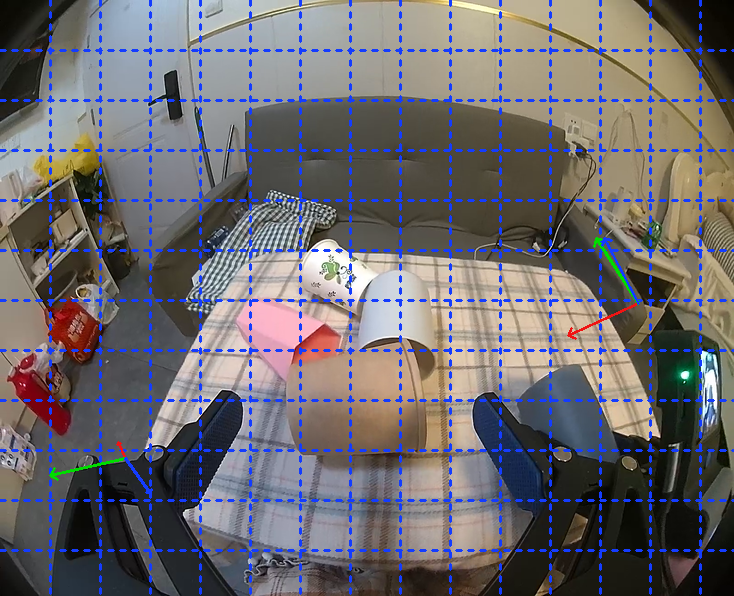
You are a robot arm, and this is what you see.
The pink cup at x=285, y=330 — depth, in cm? I'd say 23.9 cm.
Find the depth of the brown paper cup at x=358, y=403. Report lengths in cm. Roughly 17.0 cm from the viewpoint.
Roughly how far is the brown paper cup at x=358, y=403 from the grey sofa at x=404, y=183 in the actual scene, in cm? Approximately 85.7 cm.
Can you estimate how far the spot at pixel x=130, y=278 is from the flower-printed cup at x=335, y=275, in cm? It's about 178.7 cm.
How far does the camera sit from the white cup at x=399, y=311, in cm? Its depth is about 23.9 cm.
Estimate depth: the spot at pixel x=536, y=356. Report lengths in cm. I'd estimate 27.8 cm.
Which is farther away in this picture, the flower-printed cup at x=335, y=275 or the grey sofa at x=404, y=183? That would be the grey sofa.
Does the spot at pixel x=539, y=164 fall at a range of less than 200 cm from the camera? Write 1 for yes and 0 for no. 1
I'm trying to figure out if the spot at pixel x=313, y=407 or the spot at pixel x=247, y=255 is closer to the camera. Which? The nearer one is the spot at pixel x=313, y=407.
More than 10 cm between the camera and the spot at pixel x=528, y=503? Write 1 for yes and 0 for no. 0
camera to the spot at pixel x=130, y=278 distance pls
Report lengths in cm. Approximately 136.5 cm.
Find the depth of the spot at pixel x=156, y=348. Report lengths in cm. 95.9 cm from the camera.
